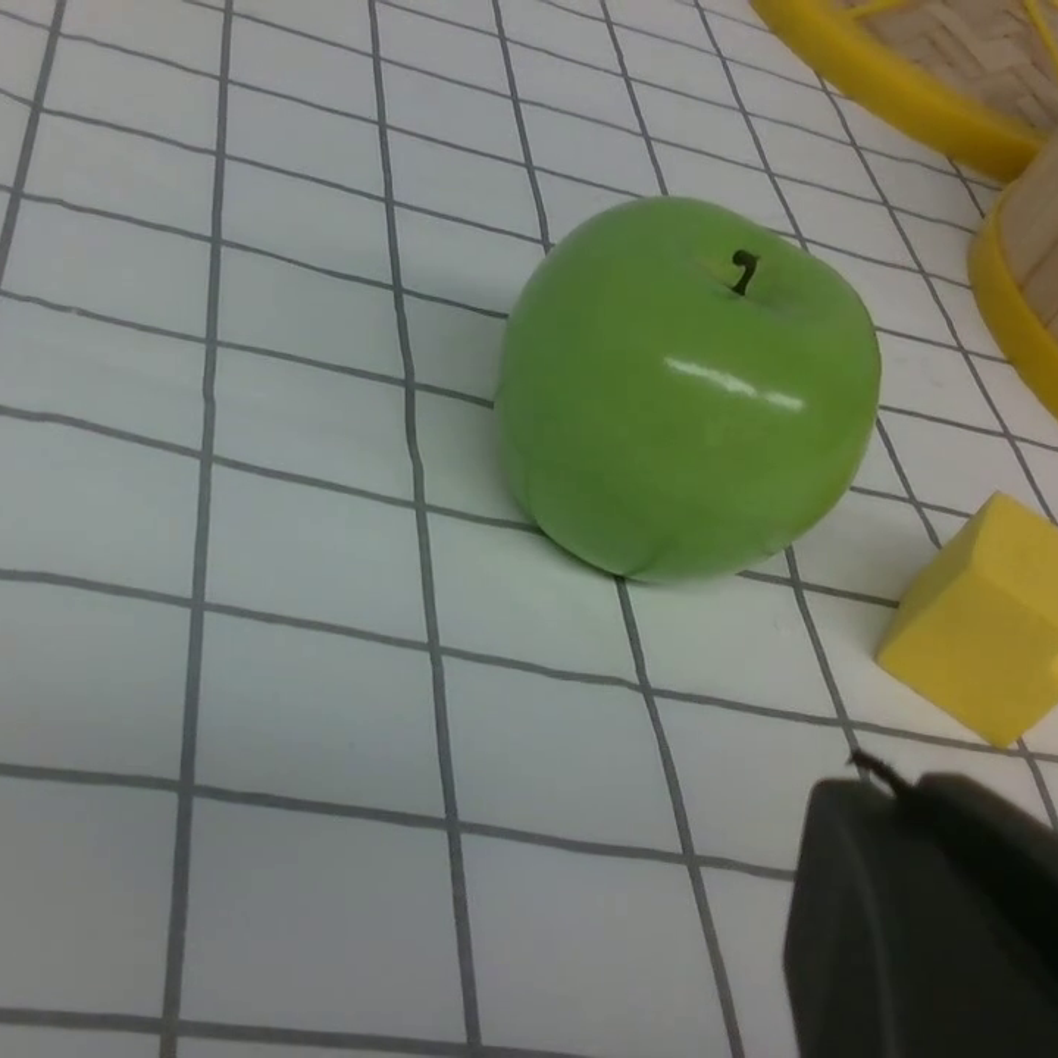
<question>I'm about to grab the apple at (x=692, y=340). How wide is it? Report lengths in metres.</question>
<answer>about 0.075 m</answer>
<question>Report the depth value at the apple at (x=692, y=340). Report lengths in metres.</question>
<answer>about 0.249 m</answer>
